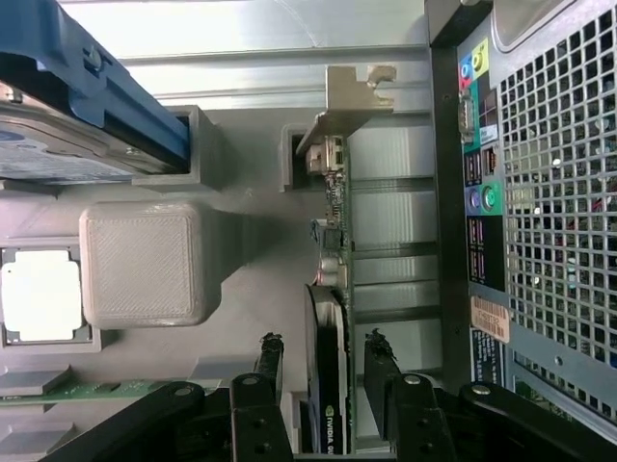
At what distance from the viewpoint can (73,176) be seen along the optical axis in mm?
184

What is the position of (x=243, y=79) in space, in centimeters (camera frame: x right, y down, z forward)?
(-3.8, -9.3, 22.4)

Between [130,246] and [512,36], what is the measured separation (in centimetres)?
17.2

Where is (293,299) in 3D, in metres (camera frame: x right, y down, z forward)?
(-0.008, 0.038, 0.226)

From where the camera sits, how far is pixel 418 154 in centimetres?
22.8

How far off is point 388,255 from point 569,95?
4.91 inches

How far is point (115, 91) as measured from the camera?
10.8 cm

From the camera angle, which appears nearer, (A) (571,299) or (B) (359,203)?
(A) (571,299)

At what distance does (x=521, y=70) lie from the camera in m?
0.156

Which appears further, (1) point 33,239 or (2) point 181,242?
(1) point 33,239

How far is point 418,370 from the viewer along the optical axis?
0.233m

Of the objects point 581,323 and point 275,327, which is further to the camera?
point 275,327

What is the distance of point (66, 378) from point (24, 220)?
9.4 centimetres

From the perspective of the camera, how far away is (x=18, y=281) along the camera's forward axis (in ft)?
0.665

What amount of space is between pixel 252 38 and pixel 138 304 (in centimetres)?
19.3

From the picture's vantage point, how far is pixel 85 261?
0.083 m

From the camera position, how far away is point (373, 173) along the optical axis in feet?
0.751

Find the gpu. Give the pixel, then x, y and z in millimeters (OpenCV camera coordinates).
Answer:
(328, 327), at (8, 36, 150)
